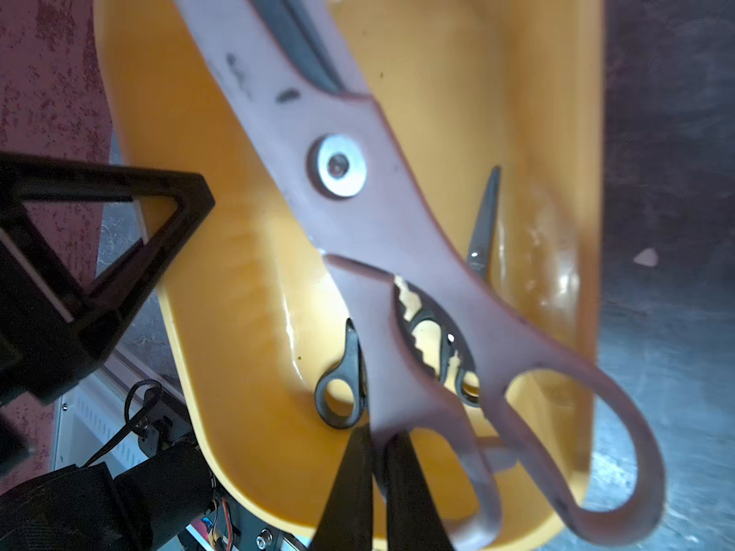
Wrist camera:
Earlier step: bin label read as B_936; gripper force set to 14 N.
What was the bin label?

B_936

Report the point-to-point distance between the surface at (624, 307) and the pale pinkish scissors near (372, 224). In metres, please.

0.158

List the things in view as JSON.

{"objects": ["large pale pinkish scissors", "smaller dark-handled scissors", "yellow plastic container", "black gripper parts", "cables", "grey surface"]}

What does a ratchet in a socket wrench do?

It lets the wrench turn a fastener in one direction while swinging back freely in the other.

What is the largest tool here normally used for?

It is normally used for cutting things.

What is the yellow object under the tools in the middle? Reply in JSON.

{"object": "yellow plastic container"}

